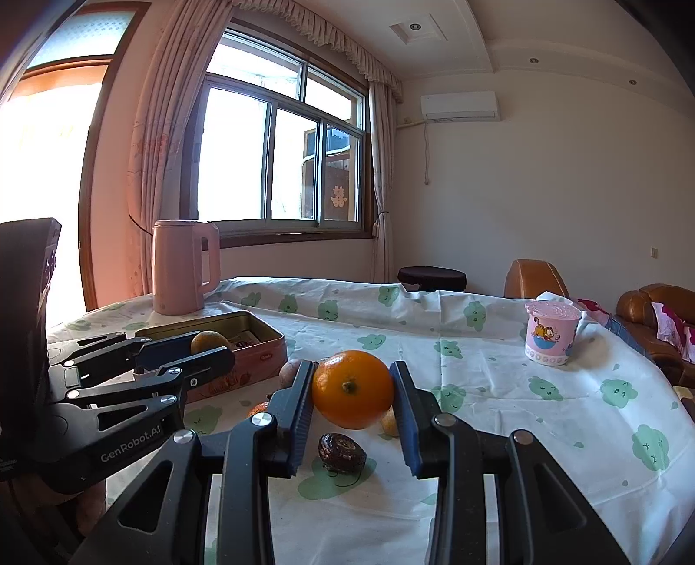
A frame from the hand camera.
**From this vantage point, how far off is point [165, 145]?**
roughly 82.3cm

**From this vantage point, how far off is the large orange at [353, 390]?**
roughly 9.2cm

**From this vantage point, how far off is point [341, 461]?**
roughly 16.9cm

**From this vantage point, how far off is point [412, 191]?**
roughly 253.9cm

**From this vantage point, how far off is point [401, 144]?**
roughly 248.8cm

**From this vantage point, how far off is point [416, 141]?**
roughly 239.0cm

